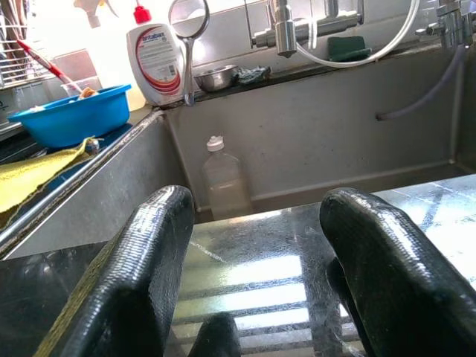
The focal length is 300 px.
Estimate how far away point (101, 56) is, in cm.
52.3
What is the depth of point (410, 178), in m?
0.55
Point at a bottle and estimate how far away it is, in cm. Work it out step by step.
Position in the image: (224, 182)
Edges: (206, 180), (243, 172)
Size in pixels = √((243 - 206)² + (180 - 172)²) = 38 px
Physical size ≈ 6.6 cm
Distance from the camera = focal length × physical size / size in pixels = 300 × 6.6 / 38 = 52.1 cm
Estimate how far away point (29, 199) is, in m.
0.25
